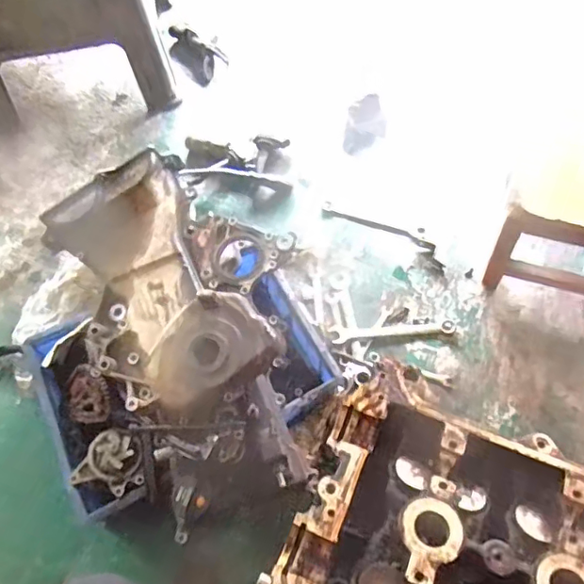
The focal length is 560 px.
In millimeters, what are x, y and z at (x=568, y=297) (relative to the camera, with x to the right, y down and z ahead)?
(498, 9, 1006)

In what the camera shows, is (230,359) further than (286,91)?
No

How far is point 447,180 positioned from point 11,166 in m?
0.948

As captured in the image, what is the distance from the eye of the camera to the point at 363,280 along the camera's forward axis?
3.437 ft

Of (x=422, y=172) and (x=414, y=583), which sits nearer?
(x=414, y=583)

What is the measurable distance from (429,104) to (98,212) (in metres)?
0.867

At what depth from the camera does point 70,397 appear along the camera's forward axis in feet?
2.748

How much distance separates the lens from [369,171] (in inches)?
46.70

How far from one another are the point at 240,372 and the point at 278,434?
0.099 m

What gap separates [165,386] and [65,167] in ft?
2.291

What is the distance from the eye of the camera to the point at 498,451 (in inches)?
16.21

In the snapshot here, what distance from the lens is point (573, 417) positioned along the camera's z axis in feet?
2.911

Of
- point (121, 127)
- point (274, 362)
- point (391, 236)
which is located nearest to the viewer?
point (274, 362)

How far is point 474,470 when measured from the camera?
1.352 feet

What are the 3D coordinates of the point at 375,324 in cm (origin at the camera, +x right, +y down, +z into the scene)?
(15.0, 5.8, 100.5)

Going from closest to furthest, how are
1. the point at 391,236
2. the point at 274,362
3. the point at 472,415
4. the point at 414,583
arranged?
the point at 414,583
the point at 274,362
the point at 472,415
the point at 391,236

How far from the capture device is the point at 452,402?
3.088ft

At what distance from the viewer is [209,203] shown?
3.731ft

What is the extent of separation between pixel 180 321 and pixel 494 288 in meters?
0.578

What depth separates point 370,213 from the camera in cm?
113.2

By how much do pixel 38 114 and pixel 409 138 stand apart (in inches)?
33.82

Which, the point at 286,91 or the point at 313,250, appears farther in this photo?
the point at 286,91

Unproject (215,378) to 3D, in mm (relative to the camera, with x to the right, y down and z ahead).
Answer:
(-105, 118, 764)
